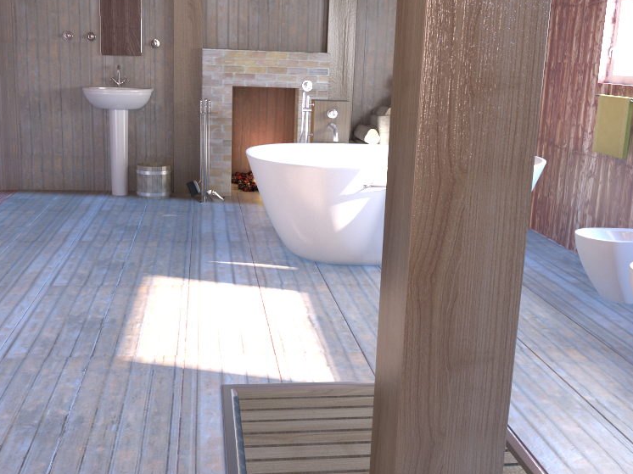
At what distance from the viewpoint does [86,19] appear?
647 cm

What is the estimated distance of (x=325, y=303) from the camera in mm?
3972

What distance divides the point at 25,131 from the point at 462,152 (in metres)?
5.88

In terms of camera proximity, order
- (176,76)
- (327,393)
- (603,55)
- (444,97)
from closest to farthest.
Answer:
(444,97)
(327,393)
(603,55)
(176,76)

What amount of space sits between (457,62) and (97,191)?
575 centimetres

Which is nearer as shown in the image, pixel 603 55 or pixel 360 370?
pixel 360 370

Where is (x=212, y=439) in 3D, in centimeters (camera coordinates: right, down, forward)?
(-35, 68, 255)

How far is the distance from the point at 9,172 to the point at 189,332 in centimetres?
399

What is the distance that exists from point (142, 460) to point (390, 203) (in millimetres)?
1248

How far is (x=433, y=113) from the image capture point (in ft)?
5.02

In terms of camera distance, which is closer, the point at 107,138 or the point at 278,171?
the point at 278,171

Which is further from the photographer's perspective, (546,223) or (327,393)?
(546,223)

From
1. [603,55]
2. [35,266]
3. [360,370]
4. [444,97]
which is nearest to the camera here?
[444,97]

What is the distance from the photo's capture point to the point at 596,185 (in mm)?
4987

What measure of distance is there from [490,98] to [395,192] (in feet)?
1.02

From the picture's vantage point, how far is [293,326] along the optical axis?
3633 millimetres

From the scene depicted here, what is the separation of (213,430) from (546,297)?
2334 mm

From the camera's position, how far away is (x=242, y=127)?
806cm

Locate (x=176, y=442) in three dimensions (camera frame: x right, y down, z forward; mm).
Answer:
(-466, 685, 2521)

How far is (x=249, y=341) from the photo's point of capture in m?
3.42

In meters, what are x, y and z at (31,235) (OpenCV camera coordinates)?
(-1.95, -0.01, 5.14)

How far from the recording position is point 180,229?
5480mm

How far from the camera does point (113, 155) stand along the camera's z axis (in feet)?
21.5
